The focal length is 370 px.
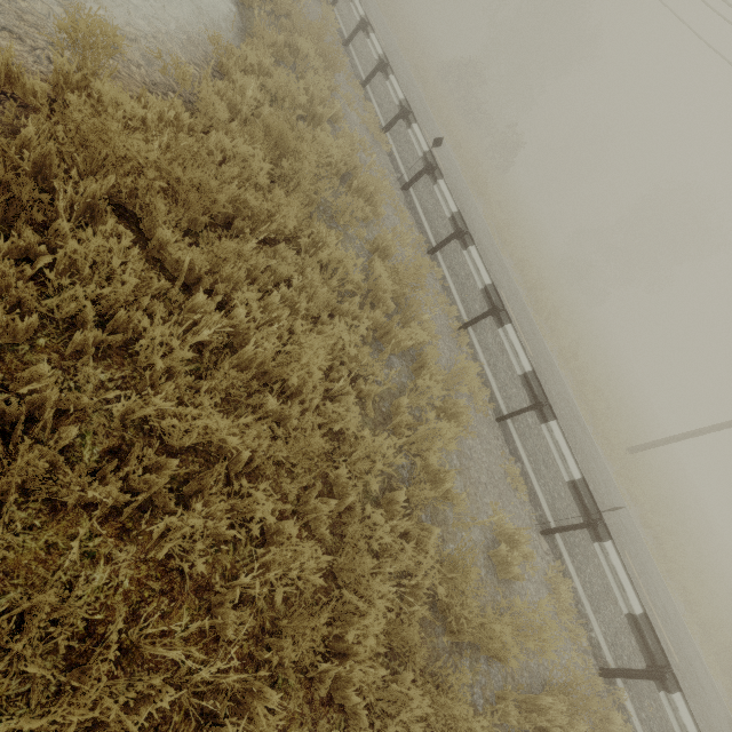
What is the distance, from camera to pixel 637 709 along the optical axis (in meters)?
5.64

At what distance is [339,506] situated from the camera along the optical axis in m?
3.48

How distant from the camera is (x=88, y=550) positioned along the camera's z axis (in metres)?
2.11

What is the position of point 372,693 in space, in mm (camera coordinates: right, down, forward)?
(47, 2425, 2709)

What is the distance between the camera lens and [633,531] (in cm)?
1034

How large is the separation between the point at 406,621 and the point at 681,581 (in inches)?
604

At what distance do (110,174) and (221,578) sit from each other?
3.13 metres

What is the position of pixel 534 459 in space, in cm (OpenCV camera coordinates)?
(329, 182, 713)

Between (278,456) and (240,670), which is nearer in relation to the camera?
(240,670)

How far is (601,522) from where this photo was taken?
5.89 m

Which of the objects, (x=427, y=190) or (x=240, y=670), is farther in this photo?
(x=427, y=190)

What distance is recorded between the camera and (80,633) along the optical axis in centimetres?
194

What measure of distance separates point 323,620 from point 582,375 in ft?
56.2

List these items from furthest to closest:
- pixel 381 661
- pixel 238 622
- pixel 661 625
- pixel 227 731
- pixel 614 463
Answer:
pixel 614 463, pixel 661 625, pixel 381 661, pixel 238 622, pixel 227 731

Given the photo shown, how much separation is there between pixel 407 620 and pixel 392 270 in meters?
4.41

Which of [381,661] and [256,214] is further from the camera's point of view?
[256,214]

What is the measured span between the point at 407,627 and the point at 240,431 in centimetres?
226

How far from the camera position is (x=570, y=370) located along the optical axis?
1596 centimetres

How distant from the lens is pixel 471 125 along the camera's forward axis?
107ft

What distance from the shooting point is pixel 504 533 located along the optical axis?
5.06 m

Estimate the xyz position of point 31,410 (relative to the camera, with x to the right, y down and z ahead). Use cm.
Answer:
(-195, 26, 214)

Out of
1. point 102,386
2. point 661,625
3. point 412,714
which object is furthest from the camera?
point 661,625
